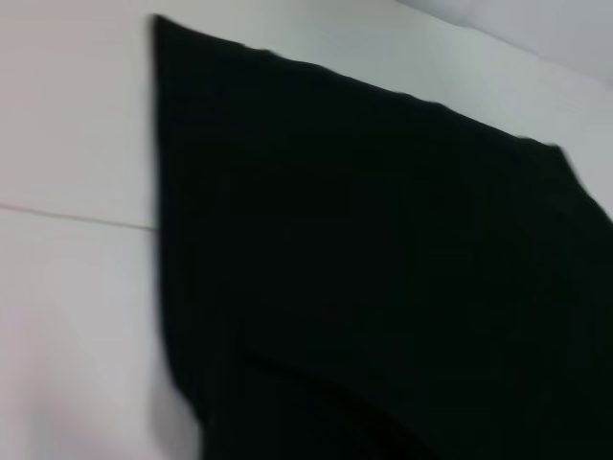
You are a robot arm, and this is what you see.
Query: quick check: point (581,427) or point (465,271) closer to cam?
Result: point (581,427)
Query: What's the camera depth reading for point (535,108), in centimeters? Digits only.
Result: 82.1
Query: Tell me: point (525,22) or point (147,77), which is nearer the camera?
Result: point (147,77)
Query: please estimate depth for point (205,122)
In centimeters, please. Digits only.
Result: 44.8
Query: If you stretched a string from point (147,77) straight to point (581,427), how long would it be, in centimeters? Digits only.
Result: 40.7
Query: Tell me the distance from the viewpoint to point (403,21). In centimeters, please. Digits only.
Result: 83.0
Query: Point (525,22) is how far from point (535,108), in centimeters? Digits only.
Result: 21.4
